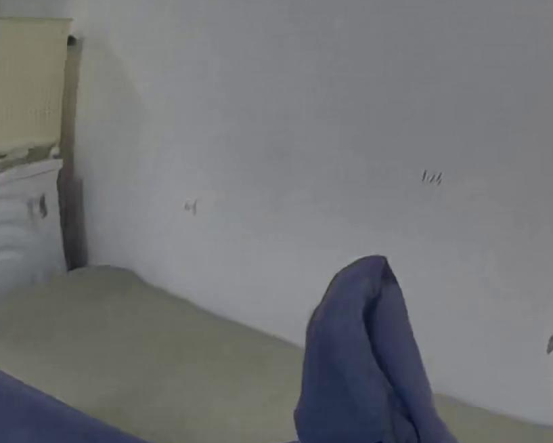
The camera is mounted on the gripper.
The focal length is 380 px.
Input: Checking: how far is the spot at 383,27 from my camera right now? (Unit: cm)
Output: Around 72 cm.
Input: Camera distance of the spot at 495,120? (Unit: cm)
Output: 63 cm.
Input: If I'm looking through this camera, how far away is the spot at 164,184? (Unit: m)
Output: Around 1.16 m.
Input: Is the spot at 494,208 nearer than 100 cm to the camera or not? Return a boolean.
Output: True
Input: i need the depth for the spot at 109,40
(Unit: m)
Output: Close to 1.23 m.
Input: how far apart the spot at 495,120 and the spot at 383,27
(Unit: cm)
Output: That's roughly 30 cm.
